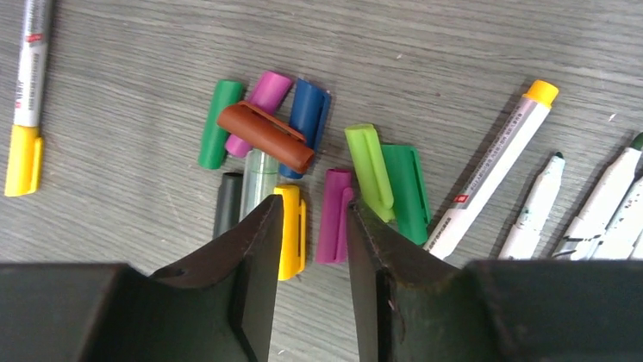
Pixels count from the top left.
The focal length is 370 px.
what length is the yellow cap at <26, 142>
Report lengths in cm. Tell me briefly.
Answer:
About 3.9 centimetres.
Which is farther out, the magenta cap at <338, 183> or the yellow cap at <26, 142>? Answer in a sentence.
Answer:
I'd go with the yellow cap.
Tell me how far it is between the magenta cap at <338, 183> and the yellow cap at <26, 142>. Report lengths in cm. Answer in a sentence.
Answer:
I get 17.6 centimetres.
